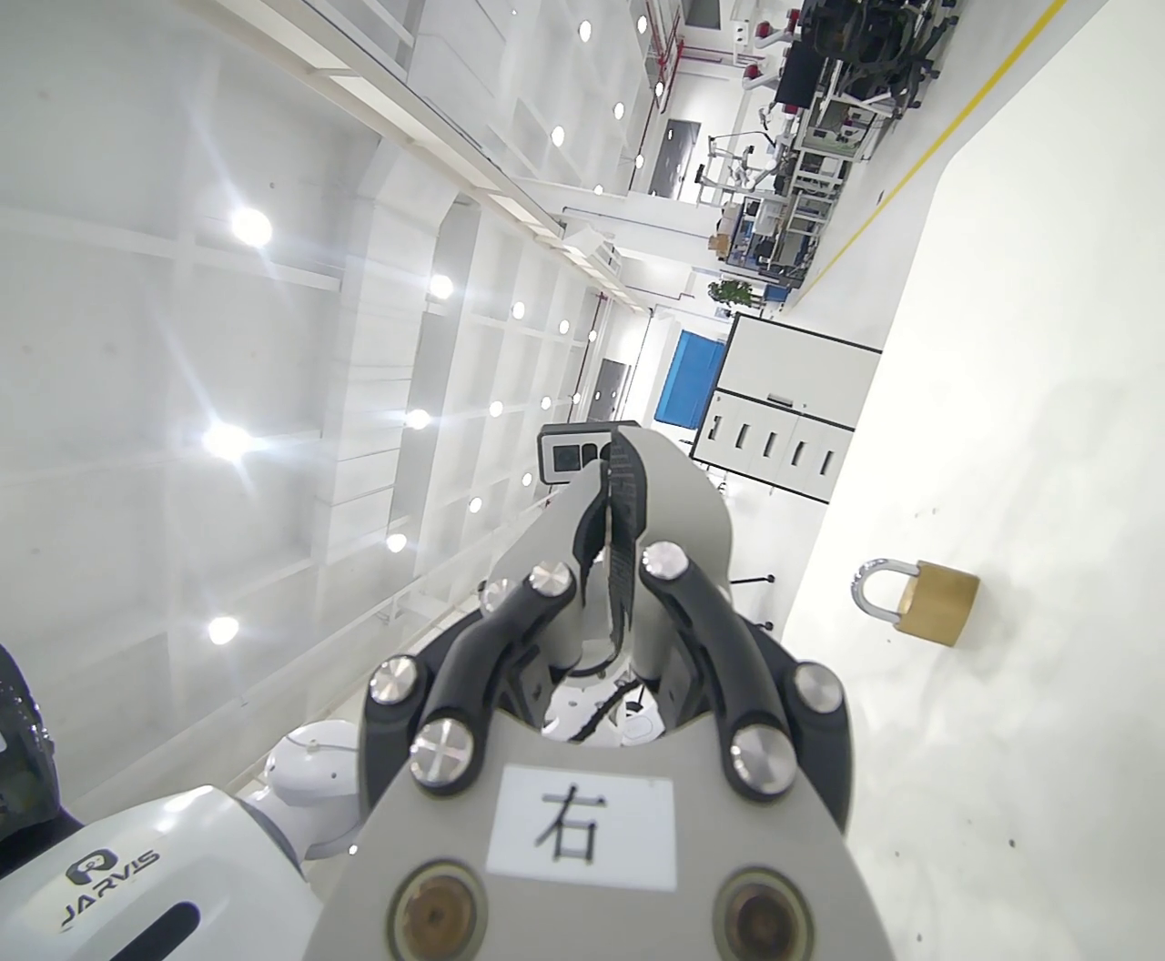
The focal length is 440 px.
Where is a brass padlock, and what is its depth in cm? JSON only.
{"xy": [936, 601], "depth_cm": 23.6}
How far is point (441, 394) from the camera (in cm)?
441.3
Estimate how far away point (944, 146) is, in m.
2.448
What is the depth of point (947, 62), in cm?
273.6
